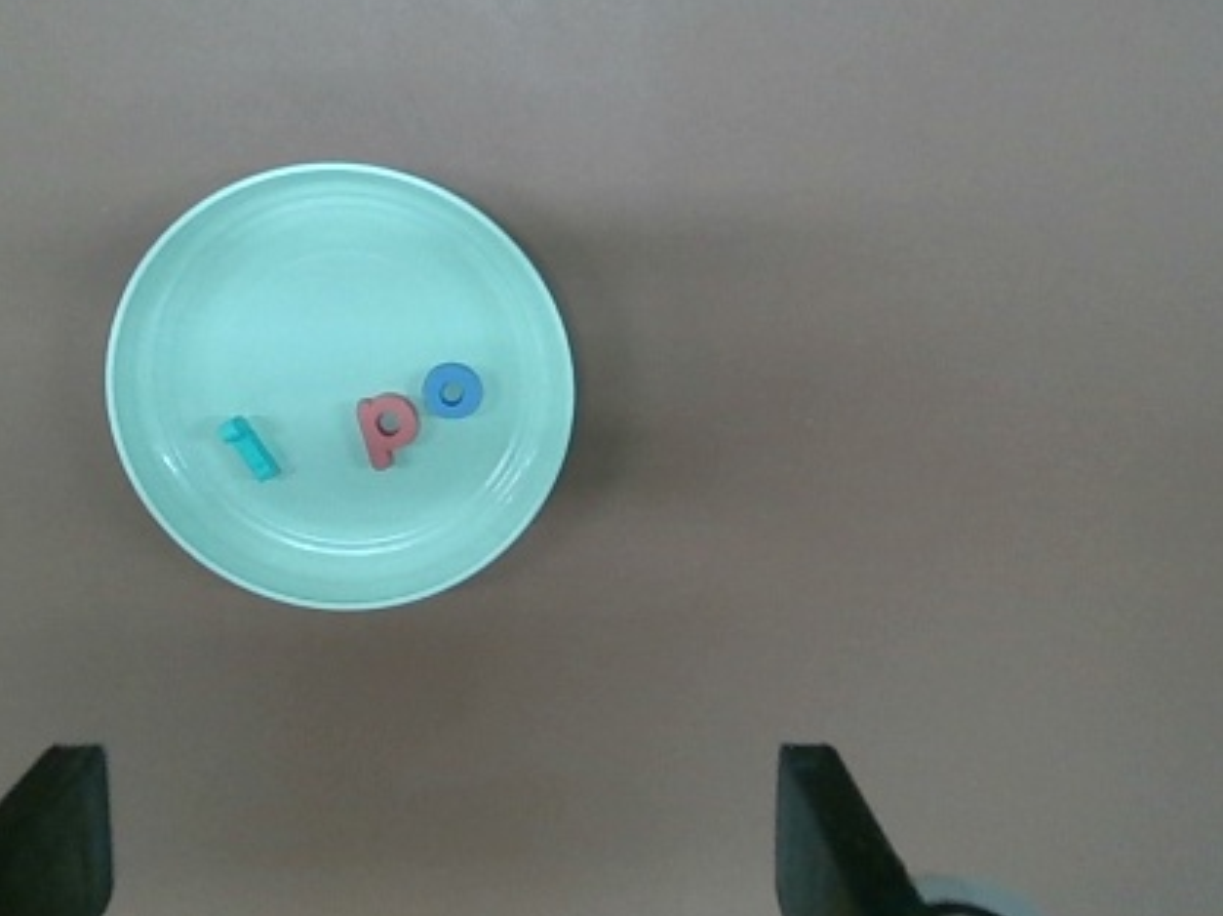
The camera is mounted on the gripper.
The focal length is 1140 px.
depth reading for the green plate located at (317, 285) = 492 millimeters
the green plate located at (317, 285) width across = 199 millimeters
